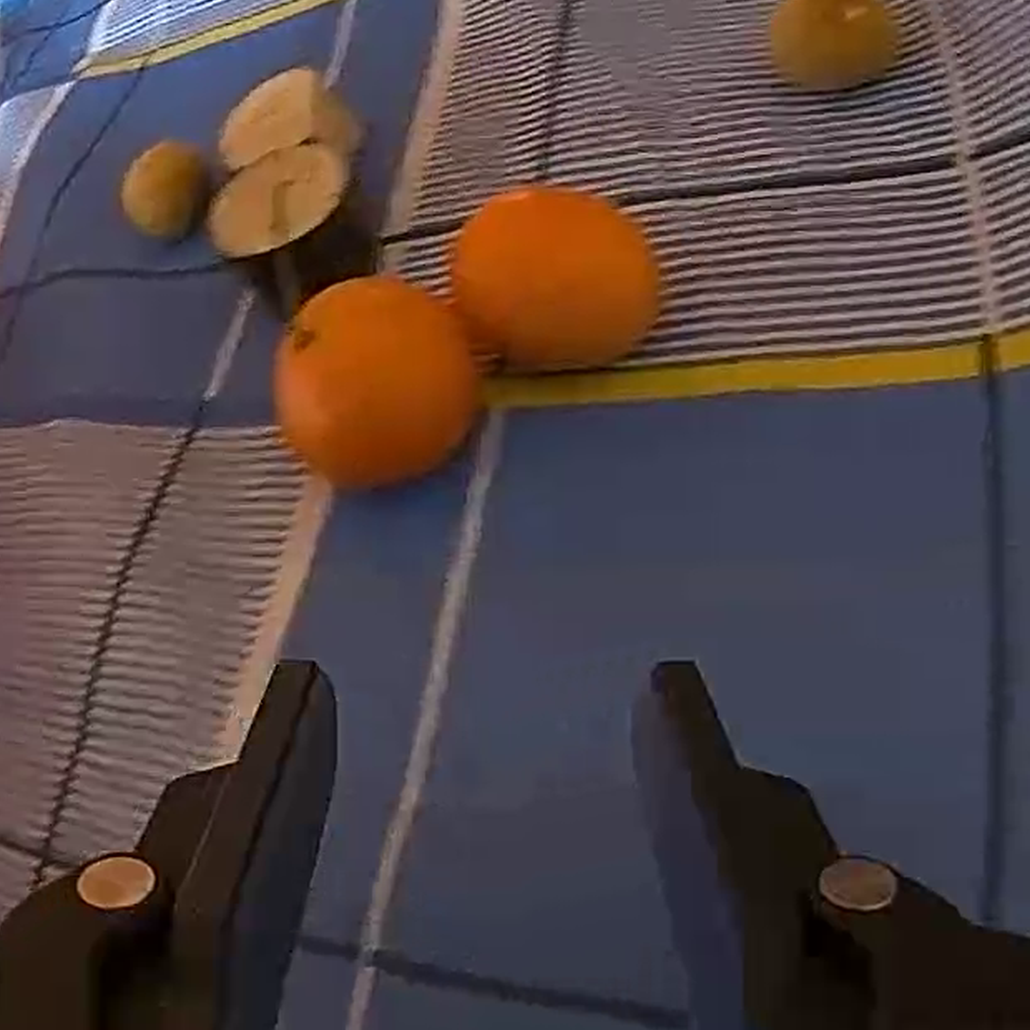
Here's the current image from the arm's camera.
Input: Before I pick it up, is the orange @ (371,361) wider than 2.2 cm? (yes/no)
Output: yes
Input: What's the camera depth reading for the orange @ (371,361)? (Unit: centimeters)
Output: Somewhere near 18.4 cm.
